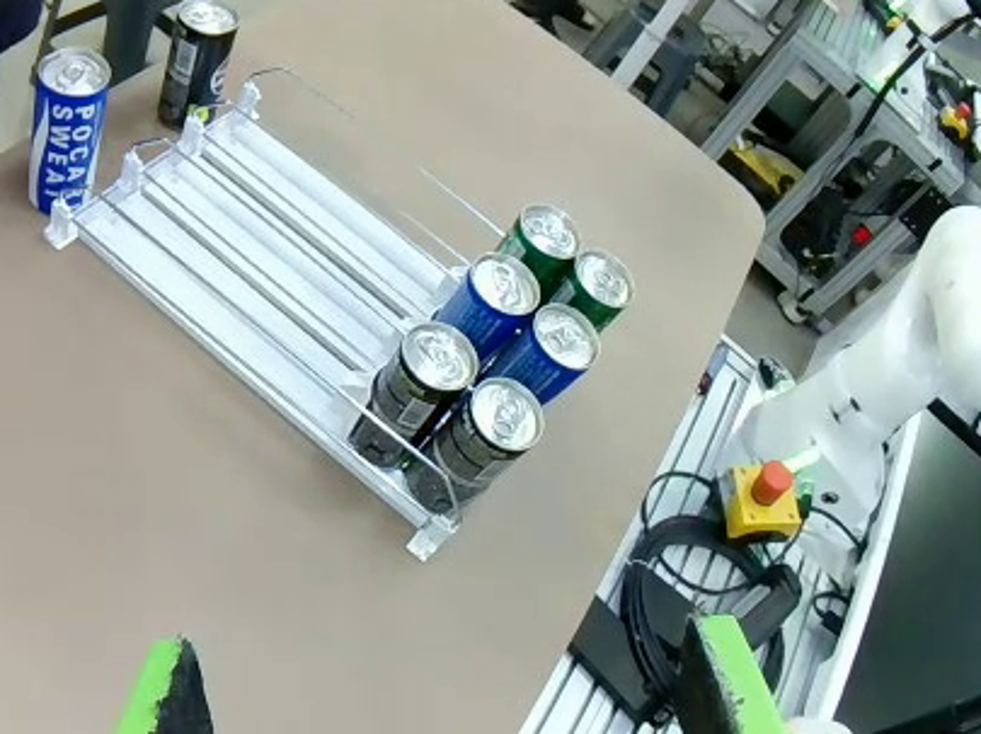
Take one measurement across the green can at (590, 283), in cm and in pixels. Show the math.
Actual span ≈ 4.8 cm
Edges: (571, 271), (626, 307)
Span in pixels = √((626 − 571)² + (307 − 271)²) = 66 px
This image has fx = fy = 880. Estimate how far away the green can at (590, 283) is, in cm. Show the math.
Depth = focal length × actual span / span in pixels = 880 × 4.8 / 66 = 64.0 cm
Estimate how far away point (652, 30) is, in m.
2.091
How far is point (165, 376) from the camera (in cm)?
61.9
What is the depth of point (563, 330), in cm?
58.0
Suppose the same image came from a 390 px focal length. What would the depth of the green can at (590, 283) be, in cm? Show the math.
Depth = focal length × actual span / span in pixels = 390 × 4.8 / 66 = 28.4 cm
